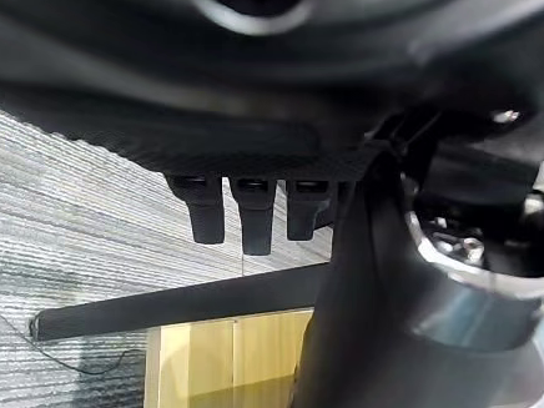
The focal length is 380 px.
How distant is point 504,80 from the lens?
0.161 feet

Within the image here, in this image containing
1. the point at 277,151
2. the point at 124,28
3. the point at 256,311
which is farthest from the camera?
the point at 256,311

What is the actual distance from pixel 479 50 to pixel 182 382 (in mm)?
291

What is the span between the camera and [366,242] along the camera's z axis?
60 millimetres

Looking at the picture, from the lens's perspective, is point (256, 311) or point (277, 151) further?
point (256, 311)

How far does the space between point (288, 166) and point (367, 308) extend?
3.6 centimetres

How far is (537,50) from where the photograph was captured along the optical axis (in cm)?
4.6

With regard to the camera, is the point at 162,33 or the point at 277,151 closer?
the point at 162,33

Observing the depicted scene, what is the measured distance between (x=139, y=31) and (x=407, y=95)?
0.034m

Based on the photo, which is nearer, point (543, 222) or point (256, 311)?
point (543, 222)

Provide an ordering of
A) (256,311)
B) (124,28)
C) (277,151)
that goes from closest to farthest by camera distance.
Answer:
(124,28) → (277,151) → (256,311)

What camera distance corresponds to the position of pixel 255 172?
8.5 cm

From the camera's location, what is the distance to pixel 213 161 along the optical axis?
7.6cm

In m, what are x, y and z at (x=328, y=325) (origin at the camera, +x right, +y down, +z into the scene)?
(0.011, 0.023, 0.070)

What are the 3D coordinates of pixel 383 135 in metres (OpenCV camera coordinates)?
(0.019, -0.012, 0.065)

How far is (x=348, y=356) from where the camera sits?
0.209ft

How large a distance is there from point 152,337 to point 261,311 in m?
0.120

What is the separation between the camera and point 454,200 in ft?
0.195

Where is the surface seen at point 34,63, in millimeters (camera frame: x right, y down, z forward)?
(-28, -16, 49)

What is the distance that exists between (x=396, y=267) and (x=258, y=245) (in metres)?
0.124

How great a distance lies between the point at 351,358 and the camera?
0.063 metres

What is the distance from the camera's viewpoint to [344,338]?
6.4 cm

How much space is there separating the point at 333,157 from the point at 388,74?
0.032 metres
